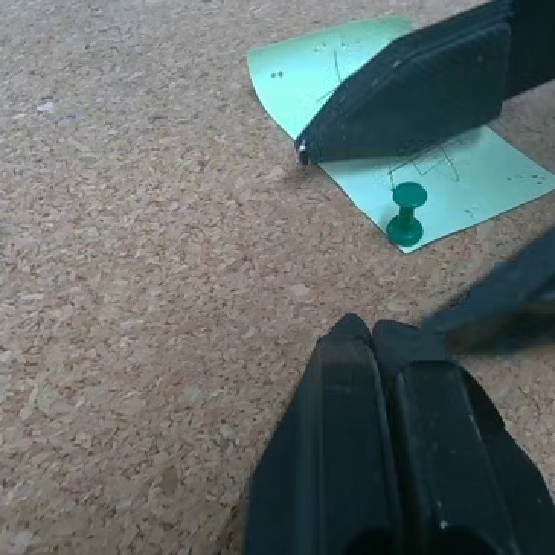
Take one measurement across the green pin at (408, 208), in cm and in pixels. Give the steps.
Physical span: about 1.3 cm
Edge pixels: (400, 246), (414, 183)
Span in the image = sqrt((414 - 400)^2 + (246 - 183)^2) = 65 px
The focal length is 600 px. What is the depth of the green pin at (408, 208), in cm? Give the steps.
Depth = focal length * physical span / span in the image = 600 * 1.3 / 65 = 12.0 cm
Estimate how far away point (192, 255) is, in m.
0.118
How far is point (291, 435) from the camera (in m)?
0.071
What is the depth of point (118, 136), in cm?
14.1
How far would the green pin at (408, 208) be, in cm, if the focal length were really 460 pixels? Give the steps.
Depth = focal length * physical span / span in the image = 460 * 1.3 / 65 = 9.2 cm
